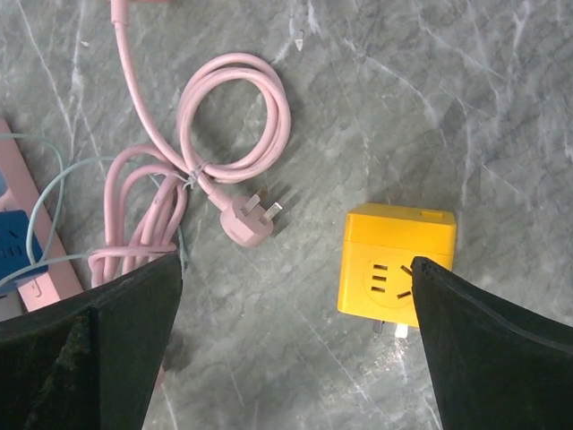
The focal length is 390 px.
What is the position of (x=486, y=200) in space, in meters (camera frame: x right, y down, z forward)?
(0.128, -0.009, 0.240)

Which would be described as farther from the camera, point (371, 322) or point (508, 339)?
point (371, 322)

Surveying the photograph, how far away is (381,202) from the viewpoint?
0.867 ft

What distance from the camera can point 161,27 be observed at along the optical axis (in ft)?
1.016

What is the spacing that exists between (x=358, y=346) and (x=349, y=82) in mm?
188

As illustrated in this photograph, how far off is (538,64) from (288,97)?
0.159 meters

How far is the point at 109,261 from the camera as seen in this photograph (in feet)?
0.989

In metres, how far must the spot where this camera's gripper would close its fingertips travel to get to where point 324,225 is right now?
0.135

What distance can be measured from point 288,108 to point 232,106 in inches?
2.07

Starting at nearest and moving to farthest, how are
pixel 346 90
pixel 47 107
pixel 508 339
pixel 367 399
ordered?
pixel 508 339 < pixel 346 90 < pixel 367 399 < pixel 47 107

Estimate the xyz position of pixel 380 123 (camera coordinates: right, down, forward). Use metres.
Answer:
(0.063, -0.062, 0.258)

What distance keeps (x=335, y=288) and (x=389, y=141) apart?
0.112 meters

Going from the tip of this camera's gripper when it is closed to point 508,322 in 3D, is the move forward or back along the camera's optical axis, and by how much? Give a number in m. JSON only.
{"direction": "back", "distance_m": 0.069}

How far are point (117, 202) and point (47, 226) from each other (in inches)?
4.51

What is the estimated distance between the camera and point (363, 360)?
0.284 metres

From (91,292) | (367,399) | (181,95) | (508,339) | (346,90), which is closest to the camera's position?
(508,339)

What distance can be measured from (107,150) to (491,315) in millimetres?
339

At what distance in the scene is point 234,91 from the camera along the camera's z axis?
0.964 ft

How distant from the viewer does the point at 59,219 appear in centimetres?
37.8

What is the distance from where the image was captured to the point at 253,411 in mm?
326

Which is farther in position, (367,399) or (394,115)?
(367,399)

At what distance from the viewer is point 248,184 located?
30.0 cm

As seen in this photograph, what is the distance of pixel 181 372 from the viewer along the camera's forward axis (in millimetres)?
348

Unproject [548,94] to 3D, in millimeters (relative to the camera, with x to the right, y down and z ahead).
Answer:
(156, -72, 220)

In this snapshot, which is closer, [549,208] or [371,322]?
[549,208]

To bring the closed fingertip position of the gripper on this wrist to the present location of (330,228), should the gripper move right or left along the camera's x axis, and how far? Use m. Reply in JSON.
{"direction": "right", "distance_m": 0.029}

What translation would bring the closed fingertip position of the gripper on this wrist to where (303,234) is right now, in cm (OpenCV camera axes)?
(0.9, -0.4, 13.9)
